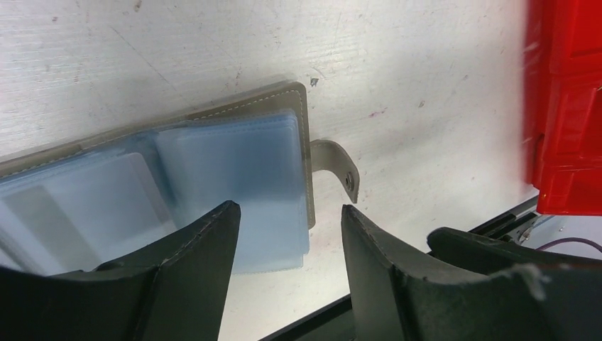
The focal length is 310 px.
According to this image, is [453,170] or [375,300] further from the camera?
[453,170]

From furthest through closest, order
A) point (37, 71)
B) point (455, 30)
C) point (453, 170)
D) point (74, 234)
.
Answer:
point (453, 170), point (455, 30), point (74, 234), point (37, 71)

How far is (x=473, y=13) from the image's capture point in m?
0.20

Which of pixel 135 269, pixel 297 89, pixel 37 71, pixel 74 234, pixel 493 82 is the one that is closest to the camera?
pixel 135 269

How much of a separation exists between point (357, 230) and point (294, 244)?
73mm

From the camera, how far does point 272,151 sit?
0.461 feet

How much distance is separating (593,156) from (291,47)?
31.9cm

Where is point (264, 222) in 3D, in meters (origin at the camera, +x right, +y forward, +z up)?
(-0.018, 0.161, -0.025)

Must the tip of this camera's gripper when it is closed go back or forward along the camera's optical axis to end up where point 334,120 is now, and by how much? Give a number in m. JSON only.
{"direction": "forward", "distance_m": 0.035}

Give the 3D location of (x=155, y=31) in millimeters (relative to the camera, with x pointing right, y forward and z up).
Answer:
(-55, 118, 55)

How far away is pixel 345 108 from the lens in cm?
18.4

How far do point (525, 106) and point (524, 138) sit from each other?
0.05m

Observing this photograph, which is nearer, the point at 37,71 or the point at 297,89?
the point at 37,71

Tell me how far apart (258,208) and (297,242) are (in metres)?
0.03

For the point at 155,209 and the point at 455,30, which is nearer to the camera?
the point at 155,209

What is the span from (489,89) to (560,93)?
5.3 centimetres

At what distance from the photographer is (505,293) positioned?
0.04m

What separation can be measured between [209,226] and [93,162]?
60mm

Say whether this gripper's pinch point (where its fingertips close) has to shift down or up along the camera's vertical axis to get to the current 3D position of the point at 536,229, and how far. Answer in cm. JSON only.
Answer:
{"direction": "down", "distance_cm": 8.0}

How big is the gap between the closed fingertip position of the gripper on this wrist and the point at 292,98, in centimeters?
5.8

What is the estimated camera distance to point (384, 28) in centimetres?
16.8

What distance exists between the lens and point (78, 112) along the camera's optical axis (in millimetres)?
118

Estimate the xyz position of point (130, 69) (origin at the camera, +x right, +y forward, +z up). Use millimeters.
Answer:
(-66, 120, 41)

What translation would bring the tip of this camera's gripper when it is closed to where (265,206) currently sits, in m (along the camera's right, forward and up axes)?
(-0.012, 0.007, 0.001)

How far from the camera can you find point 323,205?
220 mm

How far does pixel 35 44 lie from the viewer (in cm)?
10.3

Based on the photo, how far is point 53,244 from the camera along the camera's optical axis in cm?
12.9
